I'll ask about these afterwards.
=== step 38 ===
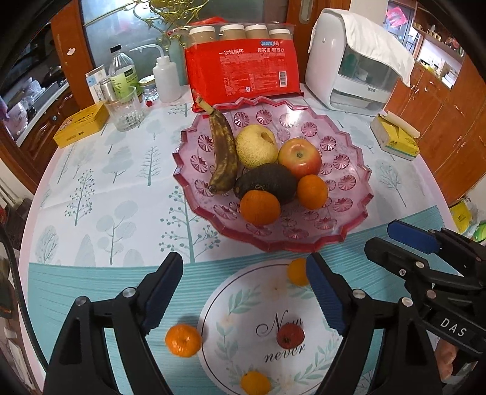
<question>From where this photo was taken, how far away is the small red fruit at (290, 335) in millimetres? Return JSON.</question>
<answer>{"result_mm": 163}</answer>
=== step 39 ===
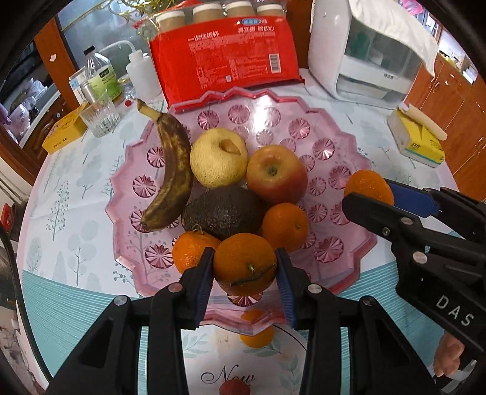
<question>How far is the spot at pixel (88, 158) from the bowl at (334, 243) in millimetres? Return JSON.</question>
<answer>{"result_mm": 451}</answer>
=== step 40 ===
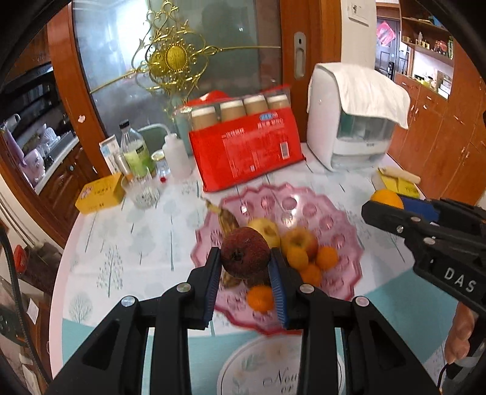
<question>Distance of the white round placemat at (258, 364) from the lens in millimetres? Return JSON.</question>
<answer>{"result_mm": 213}</answer>
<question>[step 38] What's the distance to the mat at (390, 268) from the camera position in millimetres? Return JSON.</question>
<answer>{"result_mm": 96}</answer>
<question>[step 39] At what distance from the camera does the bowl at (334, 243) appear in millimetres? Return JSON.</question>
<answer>{"result_mm": 155}</answer>
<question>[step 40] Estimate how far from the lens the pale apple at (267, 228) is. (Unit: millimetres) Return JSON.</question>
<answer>{"result_mm": 313}</answer>
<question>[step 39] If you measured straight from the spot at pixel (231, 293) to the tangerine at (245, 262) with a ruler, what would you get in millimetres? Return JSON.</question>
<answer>{"result_mm": 23}</answer>
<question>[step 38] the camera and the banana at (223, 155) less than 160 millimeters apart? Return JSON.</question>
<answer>{"result": false}</answer>
